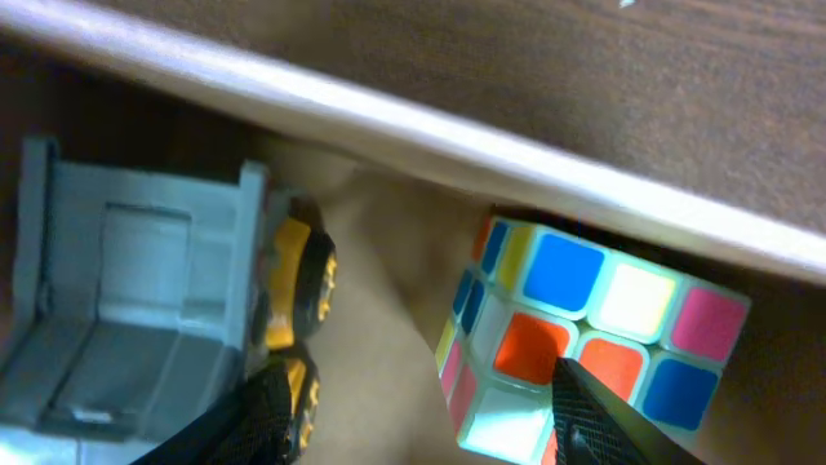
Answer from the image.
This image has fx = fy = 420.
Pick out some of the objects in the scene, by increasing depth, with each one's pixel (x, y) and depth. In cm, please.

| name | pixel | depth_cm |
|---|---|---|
| gray toy truck | [141, 300] | 9.6 |
| colorful puzzle cube | [661, 339] | 10.6 |

